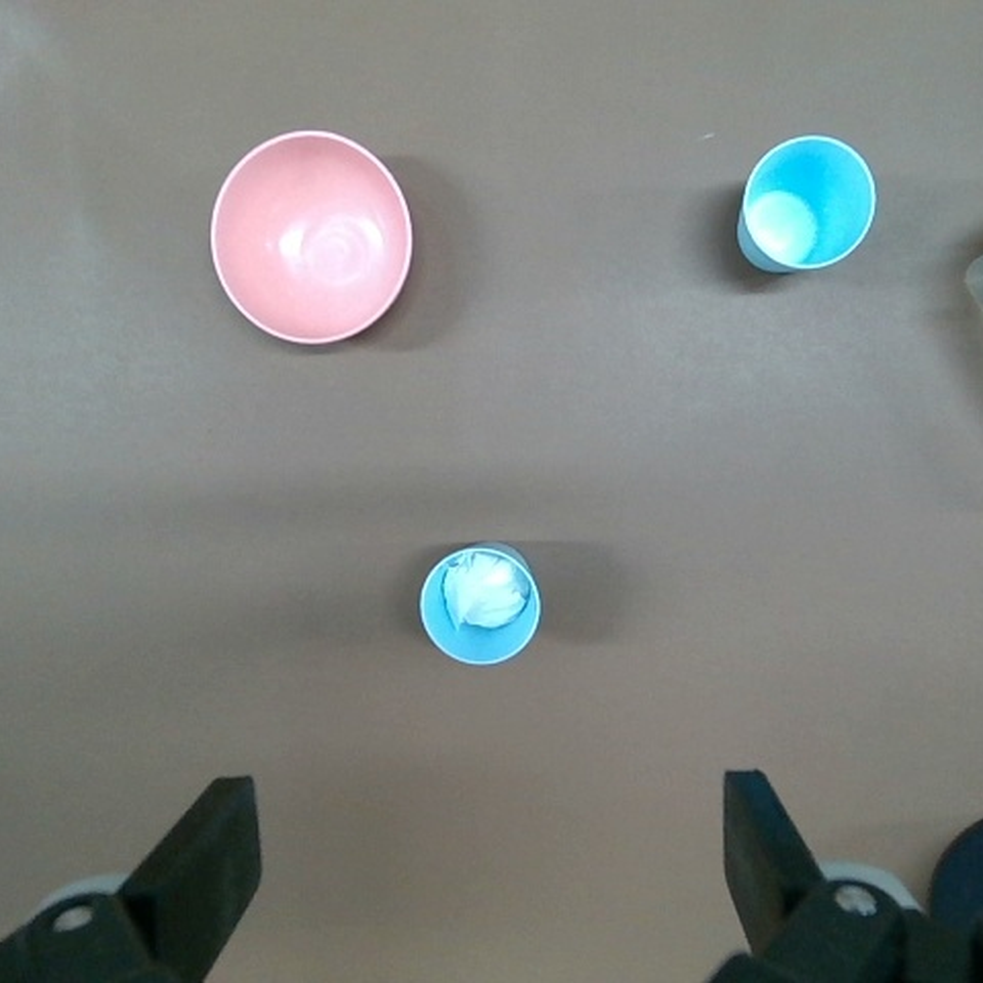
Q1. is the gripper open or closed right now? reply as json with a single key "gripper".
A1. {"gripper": "open"}

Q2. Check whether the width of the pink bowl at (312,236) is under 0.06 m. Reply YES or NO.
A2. NO

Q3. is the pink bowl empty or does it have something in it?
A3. the pink bowl is empty.

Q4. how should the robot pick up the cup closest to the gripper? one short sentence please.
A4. grip it gently by its sides and keep it upright so the crumpled stuff inside doesn't fall out.

